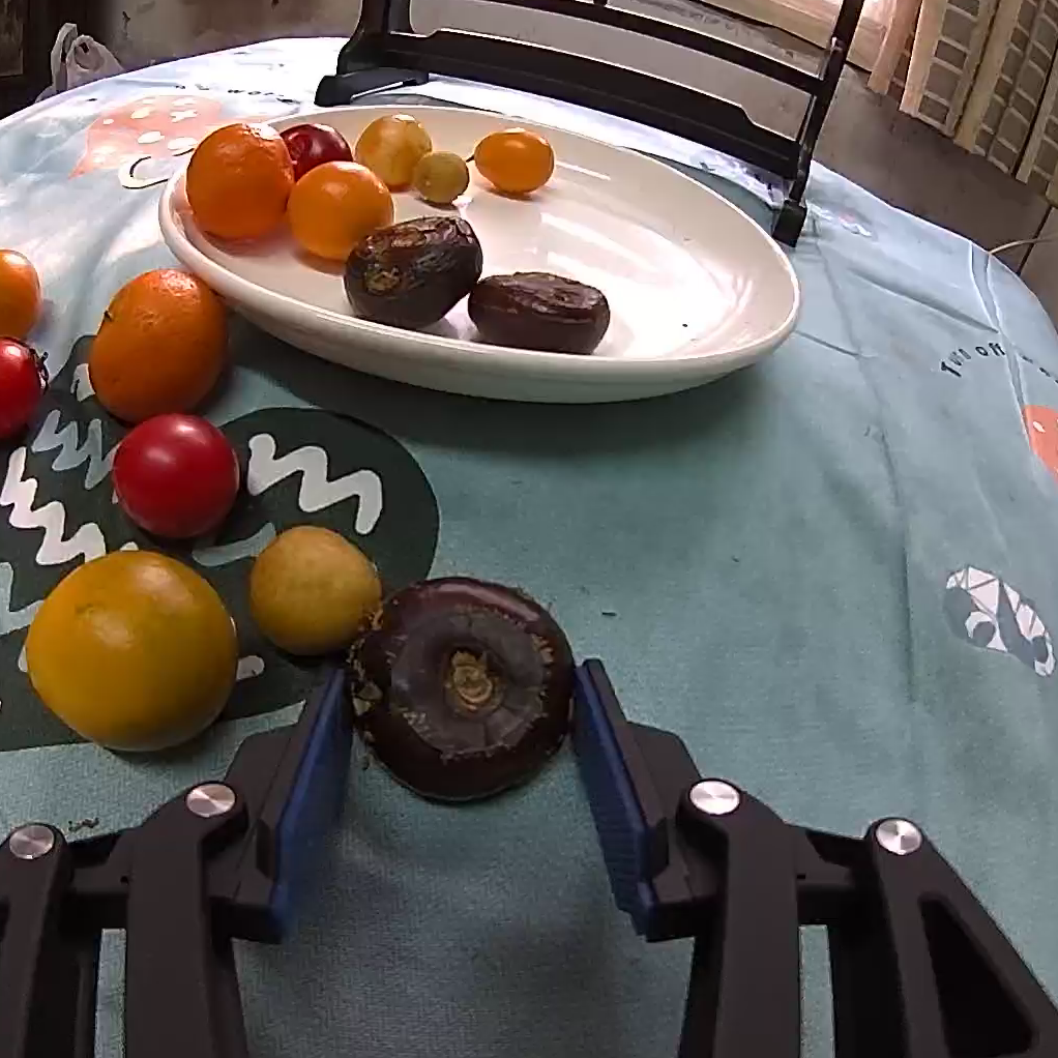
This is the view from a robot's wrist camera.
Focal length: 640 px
**Any idea how wide the small yellow fruit near [316, 589] is in mm? Return JSON.**
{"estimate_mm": 26}

**Say how far the dark brown fruit near [465, 698] is from the plate near [681, 359]. [mm] Return JSON.**
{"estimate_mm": 103}

**Camera-to-small yellow fruit near [316, 589] range in mm? Return JSON.**
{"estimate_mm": 121}

**Estimate how far from the lens the dark brown fruit near [465, 698] is. [mm] Return JSON.**
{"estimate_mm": 113}

